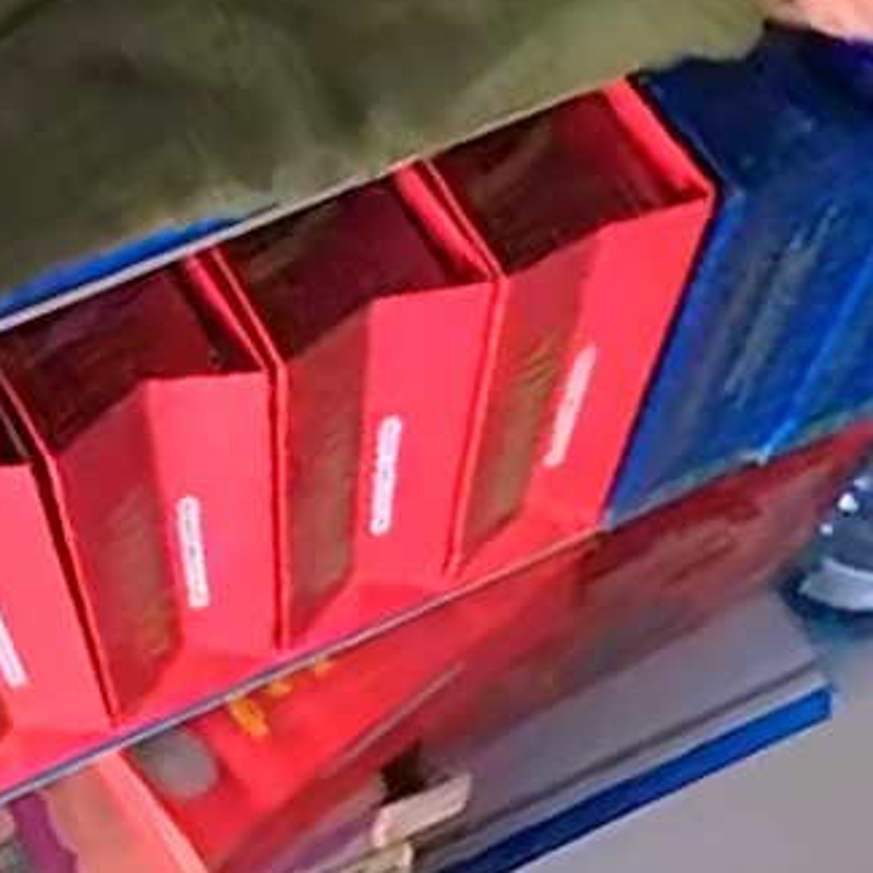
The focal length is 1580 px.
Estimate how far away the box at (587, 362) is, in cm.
64.1
